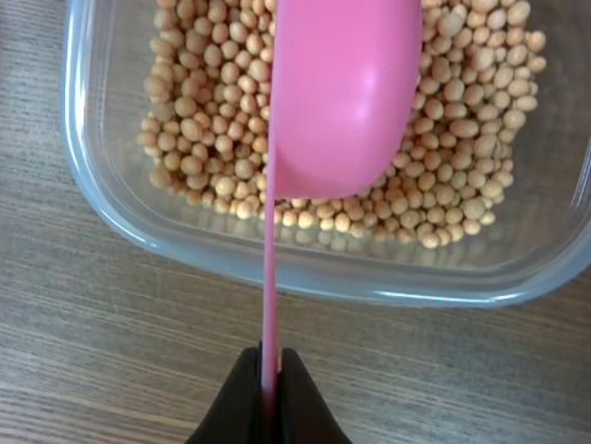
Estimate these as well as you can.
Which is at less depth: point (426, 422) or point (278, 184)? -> point (278, 184)
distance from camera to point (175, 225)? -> 11.9 centimetres
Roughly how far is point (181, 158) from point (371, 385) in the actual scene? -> 14.1 centimetres
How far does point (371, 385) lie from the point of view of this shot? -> 19.8 centimetres
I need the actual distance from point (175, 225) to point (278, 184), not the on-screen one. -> 3.4 centimetres
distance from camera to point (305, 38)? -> 9.9 centimetres
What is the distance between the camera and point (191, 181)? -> 14.2 centimetres
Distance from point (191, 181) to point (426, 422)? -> 16.3 centimetres
